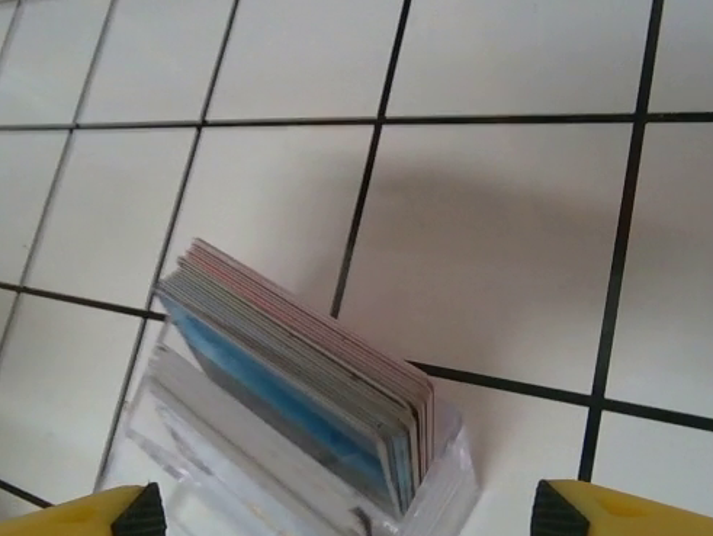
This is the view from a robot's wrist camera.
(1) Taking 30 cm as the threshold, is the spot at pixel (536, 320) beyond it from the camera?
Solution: Nope.
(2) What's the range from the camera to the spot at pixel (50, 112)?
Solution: 35.1 cm.
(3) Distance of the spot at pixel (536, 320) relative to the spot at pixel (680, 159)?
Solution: 7.1 cm.
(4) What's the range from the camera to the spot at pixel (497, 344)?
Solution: 20.2 cm.
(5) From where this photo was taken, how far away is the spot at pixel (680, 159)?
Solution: 19.6 cm.
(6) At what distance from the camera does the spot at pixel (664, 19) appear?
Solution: 21.3 cm.
